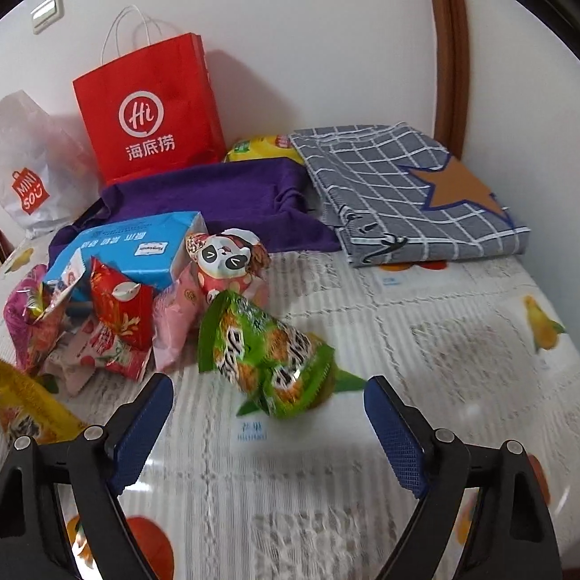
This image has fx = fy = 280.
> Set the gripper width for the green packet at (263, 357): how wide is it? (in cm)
I'd say 4.5 centimetres.
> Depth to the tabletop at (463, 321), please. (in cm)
18.4 centimetres from the camera.
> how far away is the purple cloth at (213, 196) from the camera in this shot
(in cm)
It's roughly 37.6 centimetres from the lens.
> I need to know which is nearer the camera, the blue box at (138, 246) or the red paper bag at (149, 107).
The blue box, it seems.
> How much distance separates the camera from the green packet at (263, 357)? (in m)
Roughly 0.142 metres.
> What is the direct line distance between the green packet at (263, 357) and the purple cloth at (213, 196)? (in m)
My estimate is 0.307 metres.
